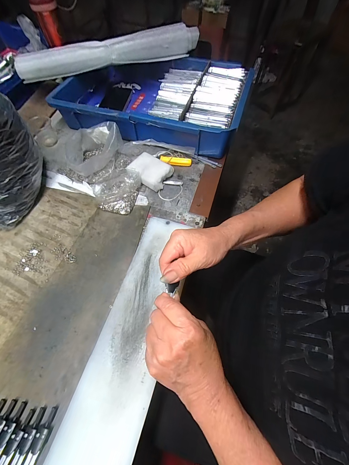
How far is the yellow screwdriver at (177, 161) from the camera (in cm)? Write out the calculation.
Edges: (160, 159), (192, 162)
Real size parallel to the image plane ≈ 7.1 cm
Size in pixels = √((192 - 160)² + (162 - 159)²) = 32 px
Focal length ≈ 210 px
Depth = focal length × real size / size in pixels = 210 × 7.1 / 32 = 46.6 cm
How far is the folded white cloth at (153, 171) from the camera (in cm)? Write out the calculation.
Edges: (129, 163), (162, 188)
Real size parallel to the image plane ≈ 8.6 cm
Size in pixels = √((162 - 129)² + (188 - 163)²) = 41 px
Depth = focal length × real size / size in pixels = 210 × 8.6 / 41 = 44.0 cm
